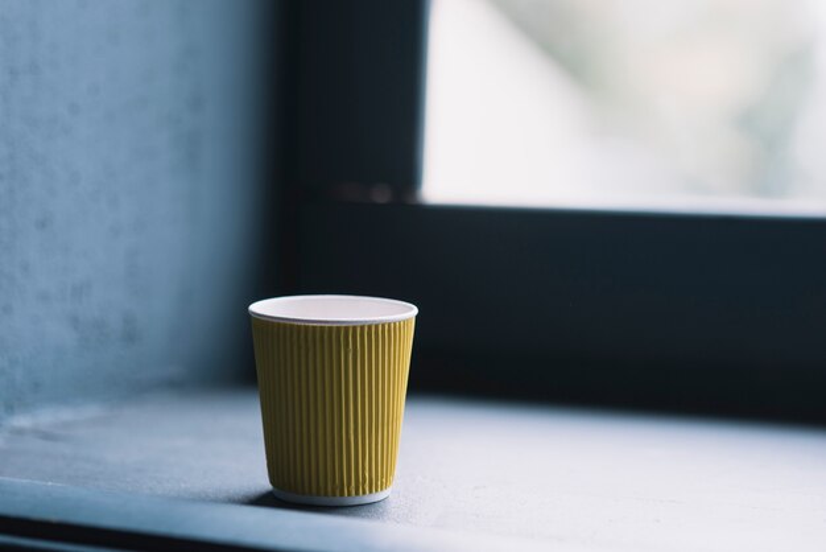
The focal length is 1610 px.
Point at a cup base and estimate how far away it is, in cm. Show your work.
Pixel: (331, 499)
Opposite edges: (276, 497), (387, 497)
Apparent size = 387 - 276 = 111 px
True size ~ 5.2 cm
Depth = focal length * true size / apparent size = 1610 * 5.2 / 111 = 75.4 cm
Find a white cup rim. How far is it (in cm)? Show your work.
Pixel: (333, 309)
Opposite edges: (250, 309), (417, 310)
Apparent size = sqrt((417 - 250)**2 + (310 - 309)**2) = 167 px
True size ~ 8.2 cm
Depth = focal length * true size / apparent size = 1610 * 8.2 / 167 = 79.1 cm
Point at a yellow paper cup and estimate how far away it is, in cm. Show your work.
Pixel: (331, 394)
Opposite edges: (331, 296), (331, 505)
Apparent size = 505 - 296 = 209 px
True size ~ 9.7 cm
Depth = focal length * true size / apparent size = 1610 * 9.7 / 209 = 74.7 cm
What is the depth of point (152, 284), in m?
1.000
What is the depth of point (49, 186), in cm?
91.2
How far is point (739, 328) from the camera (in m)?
1.050
